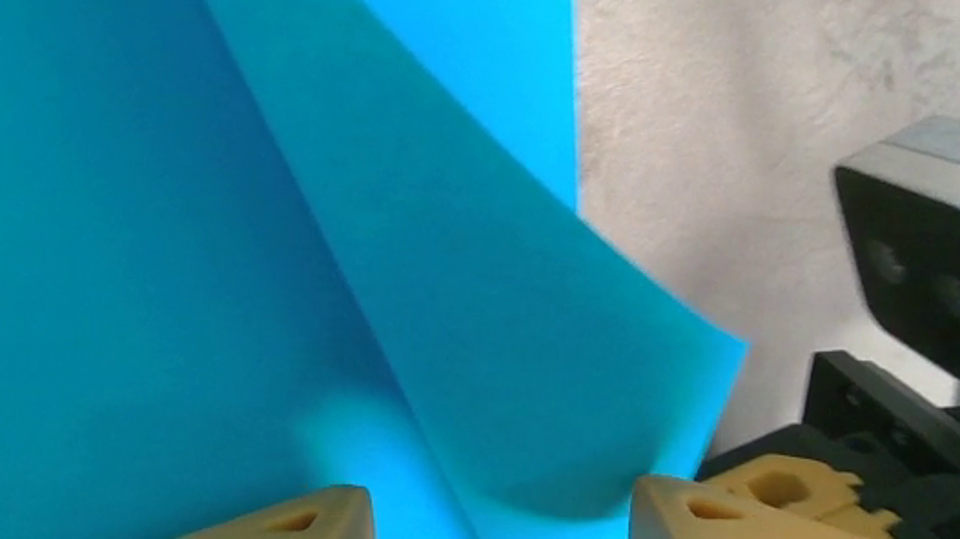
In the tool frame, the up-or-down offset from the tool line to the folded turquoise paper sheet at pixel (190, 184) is 4.2cm up.
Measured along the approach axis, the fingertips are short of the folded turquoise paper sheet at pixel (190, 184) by 0.9cm.
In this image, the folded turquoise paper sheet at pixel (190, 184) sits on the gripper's left.
